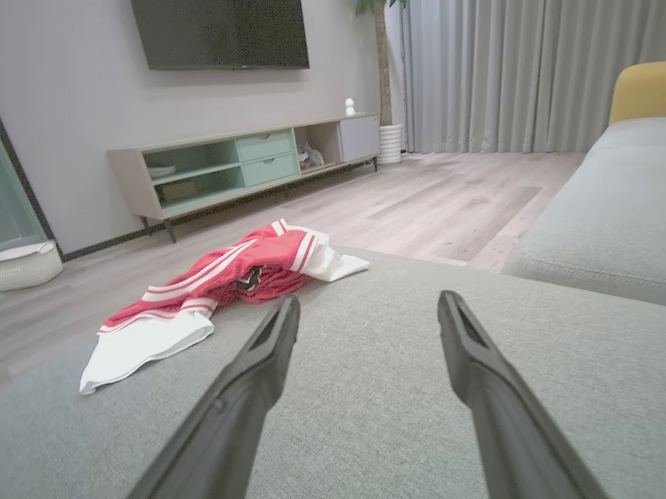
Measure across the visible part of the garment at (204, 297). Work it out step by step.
Real span ~ 29.1 cm
Opposite edges: (95, 347), (328, 241)
Span in pixels = sqrt((328 - 95)**2 + (347 - 241)**2) = 256 px
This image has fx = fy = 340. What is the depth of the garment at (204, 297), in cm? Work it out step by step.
Distance = focal length * real span / span in pixels = 340 * 29.1 / 256 = 38.6 cm
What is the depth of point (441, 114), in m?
3.69
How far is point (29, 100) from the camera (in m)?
1.55
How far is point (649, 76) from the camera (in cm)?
200.9
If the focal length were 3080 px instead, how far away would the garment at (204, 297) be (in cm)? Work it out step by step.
Distance = focal length * real span / span in pixels = 3080 * 29.1 / 256 = 350.1 cm
